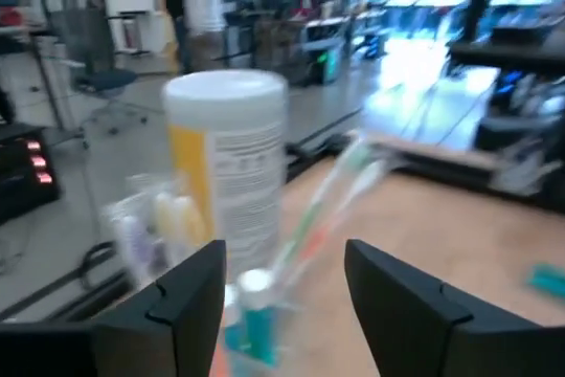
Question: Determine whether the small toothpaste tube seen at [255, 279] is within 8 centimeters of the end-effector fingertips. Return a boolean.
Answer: false

